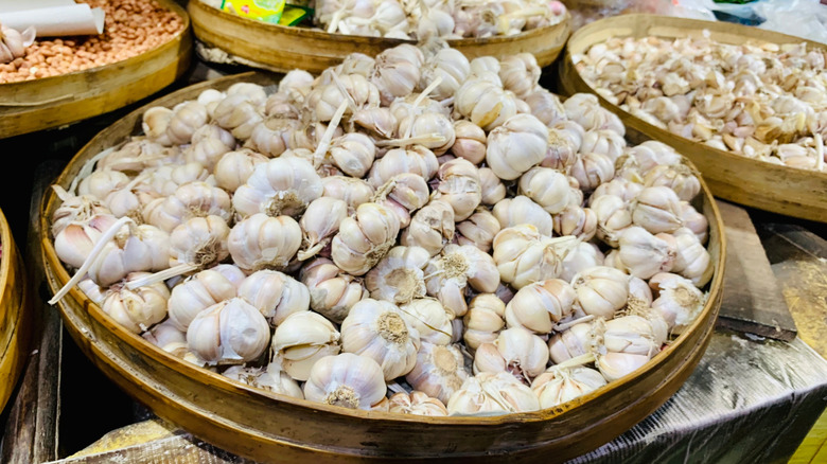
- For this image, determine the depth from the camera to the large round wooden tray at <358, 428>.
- 34.8 centimetres.
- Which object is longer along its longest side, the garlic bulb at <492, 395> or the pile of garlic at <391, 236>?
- The pile of garlic.
